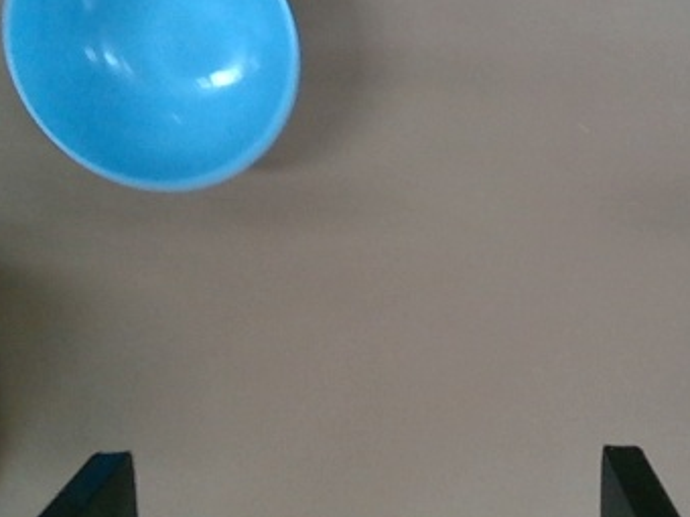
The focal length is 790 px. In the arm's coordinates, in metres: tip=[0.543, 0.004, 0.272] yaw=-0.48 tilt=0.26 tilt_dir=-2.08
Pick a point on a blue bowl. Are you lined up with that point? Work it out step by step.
Blue bowl: at (151, 43)
Spot straight below the gripper: (405, 107)
Offset right in the image ~ -0.129 m
Offset up in the image ~ 0.039 m
Image right, in the arm's axes = (cos(yaw), sin(yaw)) = (cos(-0.48), sin(-0.48)) = (0.887, -0.462)
Image up, in the arm's axes = (-sin(yaw), cos(yaw)) = (0.462, 0.887)
Move = offset right * image right + offset up * image up = -0.129 * (0.887, -0.462) + 0.039 * (0.462, 0.887) = (-0.096, 0.094) m
New position = tip + move = (0.543, 0.004) + (-0.096, 0.094) = (0.447, 0.098) m
Length of the move = sqrt((-0.096)**2 + 0.094**2) = 0.134 m
Lined up (within 0.02 m)? 0.134 >= 0.02, so no
